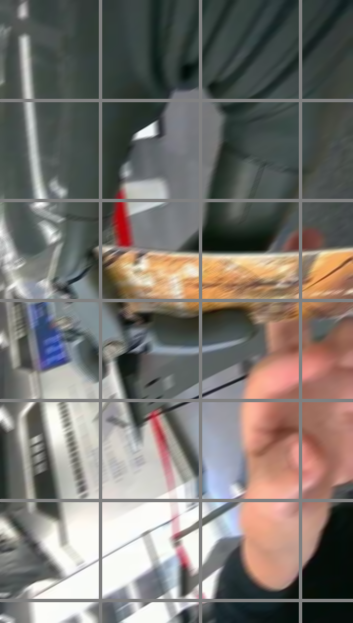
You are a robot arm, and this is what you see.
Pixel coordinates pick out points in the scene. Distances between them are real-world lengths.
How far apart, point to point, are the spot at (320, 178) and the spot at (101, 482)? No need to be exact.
Roughly 568 cm.
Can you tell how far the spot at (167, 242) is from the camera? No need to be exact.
Roughly 355 cm.
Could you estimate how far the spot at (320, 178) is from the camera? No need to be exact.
Roughly 137 cm.
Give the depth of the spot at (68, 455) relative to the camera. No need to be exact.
Roughly 577 cm.
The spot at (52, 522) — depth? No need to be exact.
Roughly 498 cm.
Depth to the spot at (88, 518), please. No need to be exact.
Roughly 503 cm.
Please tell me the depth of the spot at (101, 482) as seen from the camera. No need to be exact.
Roughly 543 cm.
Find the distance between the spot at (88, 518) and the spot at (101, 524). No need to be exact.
Roughly 23 cm.
